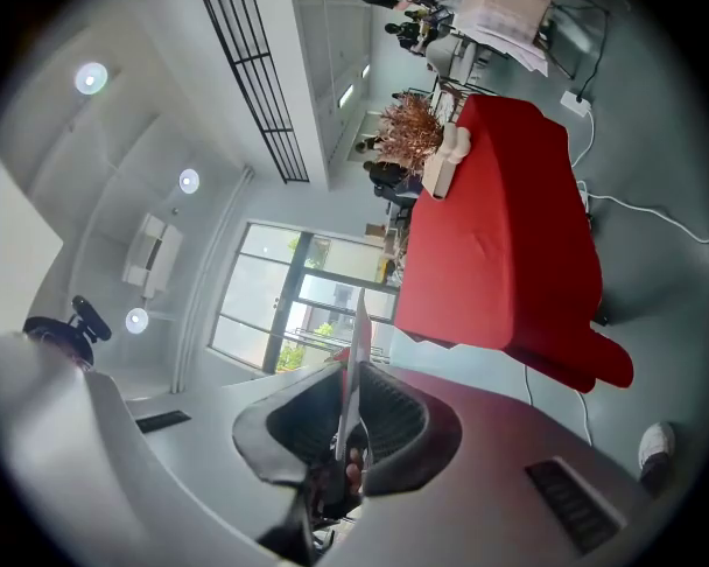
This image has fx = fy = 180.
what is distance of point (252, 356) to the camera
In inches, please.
151.6 inches.

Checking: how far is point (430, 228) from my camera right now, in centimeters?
63.9 centimeters.

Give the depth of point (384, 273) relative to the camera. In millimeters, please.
4025 millimeters.

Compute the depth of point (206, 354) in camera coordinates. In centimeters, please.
362.1 centimeters.

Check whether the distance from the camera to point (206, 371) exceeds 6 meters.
Nope.

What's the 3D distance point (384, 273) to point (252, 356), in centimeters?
382.7 centimeters.

